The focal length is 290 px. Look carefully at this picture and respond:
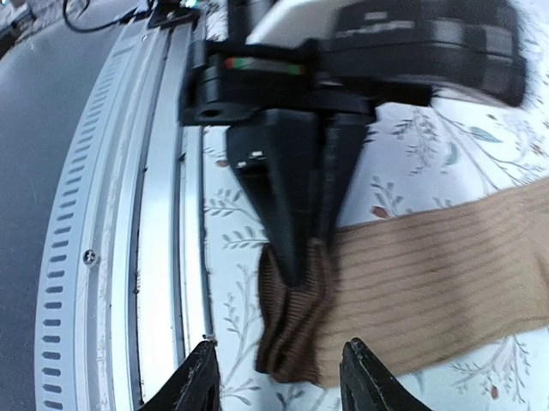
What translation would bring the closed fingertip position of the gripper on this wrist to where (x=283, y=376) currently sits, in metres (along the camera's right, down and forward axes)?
(0.002, 0.022, 0.018)

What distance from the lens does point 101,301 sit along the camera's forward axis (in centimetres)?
14.6

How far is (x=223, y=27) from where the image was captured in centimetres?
28.9

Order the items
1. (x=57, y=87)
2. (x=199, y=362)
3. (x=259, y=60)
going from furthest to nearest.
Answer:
(x=57, y=87)
(x=259, y=60)
(x=199, y=362)

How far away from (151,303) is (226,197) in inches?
3.04

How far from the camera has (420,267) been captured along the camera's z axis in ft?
0.45

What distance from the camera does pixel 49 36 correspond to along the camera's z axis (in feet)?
1.37

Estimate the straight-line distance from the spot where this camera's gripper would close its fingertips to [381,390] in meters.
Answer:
0.04

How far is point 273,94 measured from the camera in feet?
0.33

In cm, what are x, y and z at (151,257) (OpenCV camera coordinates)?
(-7.4, 3.1, 16.0)

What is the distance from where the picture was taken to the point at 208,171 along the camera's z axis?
0.19m

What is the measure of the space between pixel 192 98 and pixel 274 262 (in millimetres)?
85

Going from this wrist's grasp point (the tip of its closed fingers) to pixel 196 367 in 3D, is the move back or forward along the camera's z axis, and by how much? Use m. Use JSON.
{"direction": "back", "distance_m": 0.019}

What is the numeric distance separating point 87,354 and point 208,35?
1.046 feet

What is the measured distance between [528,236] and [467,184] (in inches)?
2.14

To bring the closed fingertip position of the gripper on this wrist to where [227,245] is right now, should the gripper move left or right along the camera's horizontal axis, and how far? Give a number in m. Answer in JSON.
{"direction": "left", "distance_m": 0.028}

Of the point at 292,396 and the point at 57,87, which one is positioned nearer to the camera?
the point at 292,396

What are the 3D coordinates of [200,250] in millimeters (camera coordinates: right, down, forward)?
(-43, 26, 160)

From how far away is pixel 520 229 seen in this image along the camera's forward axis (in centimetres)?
13.5

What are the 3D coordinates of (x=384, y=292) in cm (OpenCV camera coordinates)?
(5.3, 4.3, 13.2)

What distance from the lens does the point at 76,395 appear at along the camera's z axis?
117 mm

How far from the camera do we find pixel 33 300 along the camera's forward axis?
0.481ft

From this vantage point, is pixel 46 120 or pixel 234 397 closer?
pixel 234 397

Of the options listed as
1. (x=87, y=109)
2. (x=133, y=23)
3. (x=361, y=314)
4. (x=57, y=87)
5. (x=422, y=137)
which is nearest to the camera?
(x=361, y=314)

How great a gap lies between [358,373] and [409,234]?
9.2cm

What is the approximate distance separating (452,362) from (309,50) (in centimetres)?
16.4

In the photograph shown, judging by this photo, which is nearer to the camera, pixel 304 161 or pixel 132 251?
pixel 304 161
